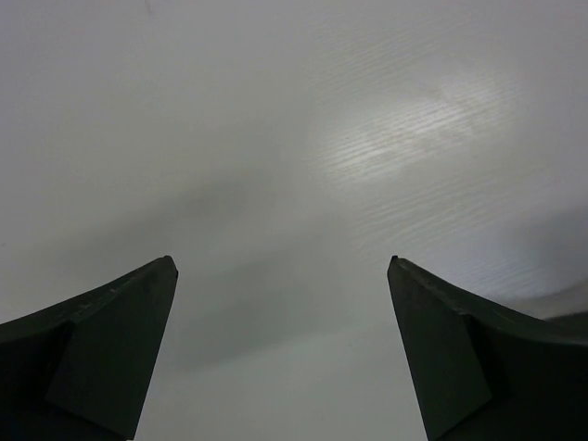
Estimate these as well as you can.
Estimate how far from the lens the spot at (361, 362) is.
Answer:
The camera is separated from the spot at (361, 362) by 0.288 m.
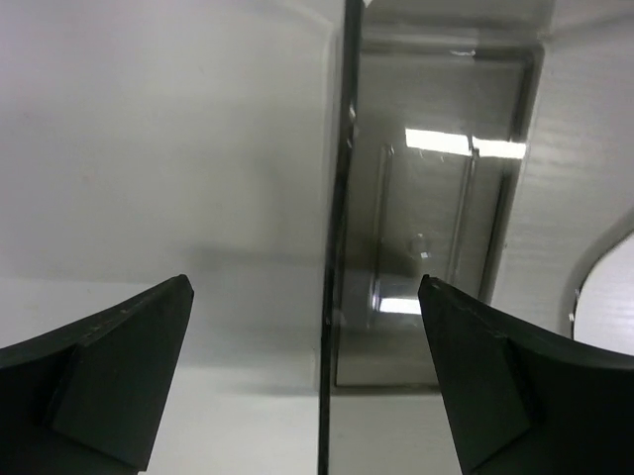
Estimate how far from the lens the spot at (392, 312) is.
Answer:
The camera is separated from the spot at (392, 312) by 0.164 m.
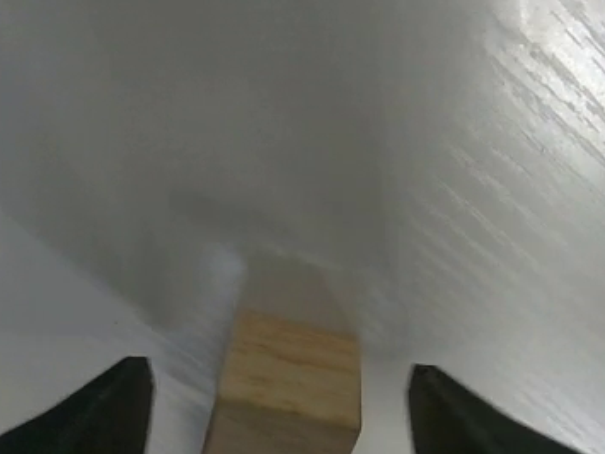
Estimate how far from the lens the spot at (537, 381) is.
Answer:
The camera is separated from the spot at (537, 381) by 0.158 m.
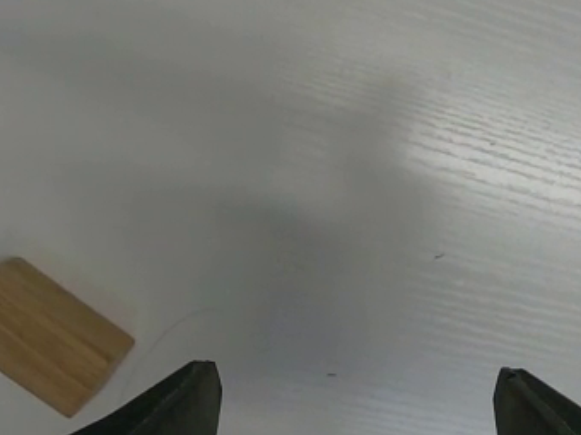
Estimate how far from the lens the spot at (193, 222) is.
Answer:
The camera is separated from the spot at (193, 222) by 0.275 m.
